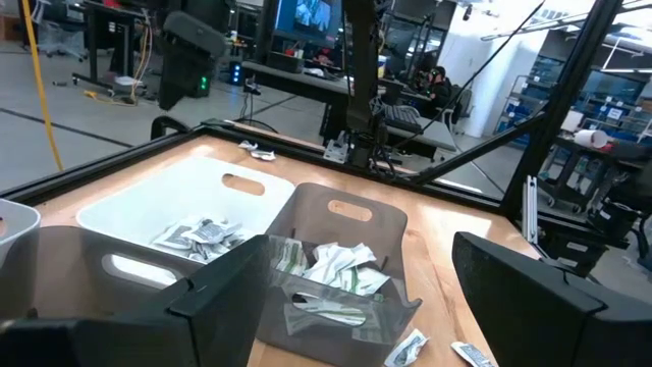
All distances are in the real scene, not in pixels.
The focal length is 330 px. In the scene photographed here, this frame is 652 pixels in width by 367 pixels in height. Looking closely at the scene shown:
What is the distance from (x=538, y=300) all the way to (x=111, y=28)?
4908mm

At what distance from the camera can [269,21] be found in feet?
3.577

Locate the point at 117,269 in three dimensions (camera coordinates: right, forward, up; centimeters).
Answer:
(-15.7, 24.2, -6.1)

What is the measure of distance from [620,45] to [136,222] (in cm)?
539.1

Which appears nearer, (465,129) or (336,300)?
(336,300)

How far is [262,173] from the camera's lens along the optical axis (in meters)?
0.411

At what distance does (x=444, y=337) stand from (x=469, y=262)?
0.969 ft

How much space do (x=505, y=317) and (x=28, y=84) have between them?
4.647m

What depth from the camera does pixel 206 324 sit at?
6.4 cm

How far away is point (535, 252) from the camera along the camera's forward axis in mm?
613

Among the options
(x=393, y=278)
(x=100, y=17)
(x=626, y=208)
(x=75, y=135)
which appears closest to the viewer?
(x=393, y=278)

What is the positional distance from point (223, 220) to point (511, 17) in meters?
4.815

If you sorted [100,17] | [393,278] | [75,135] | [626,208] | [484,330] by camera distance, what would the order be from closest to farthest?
[484,330], [393,278], [626,208], [75,135], [100,17]

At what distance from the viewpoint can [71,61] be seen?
435.2 cm

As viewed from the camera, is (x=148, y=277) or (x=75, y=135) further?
(x=75, y=135)

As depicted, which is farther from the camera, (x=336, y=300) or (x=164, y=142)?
(x=164, y=142)

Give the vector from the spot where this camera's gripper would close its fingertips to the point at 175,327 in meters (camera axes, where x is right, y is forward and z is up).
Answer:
(-0.036, -0.055, -0.004)

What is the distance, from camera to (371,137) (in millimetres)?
733

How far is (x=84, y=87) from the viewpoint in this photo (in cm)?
371.7

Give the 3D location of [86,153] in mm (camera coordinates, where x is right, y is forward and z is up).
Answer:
(-1744, 2346, 240)

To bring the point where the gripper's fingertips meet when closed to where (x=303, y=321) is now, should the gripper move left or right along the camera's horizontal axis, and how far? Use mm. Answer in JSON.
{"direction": "left", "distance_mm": 31}

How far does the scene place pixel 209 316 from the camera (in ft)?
0.214

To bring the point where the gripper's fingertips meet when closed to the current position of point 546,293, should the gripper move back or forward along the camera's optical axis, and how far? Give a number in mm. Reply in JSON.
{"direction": "back", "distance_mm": 44}

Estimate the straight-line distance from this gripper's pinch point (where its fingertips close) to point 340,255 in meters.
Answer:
0.281

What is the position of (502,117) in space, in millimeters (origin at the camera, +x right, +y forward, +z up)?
(2256, 4252, 895)

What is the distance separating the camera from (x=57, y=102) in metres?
3.107

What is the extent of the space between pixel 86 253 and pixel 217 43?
21.5 centimetres
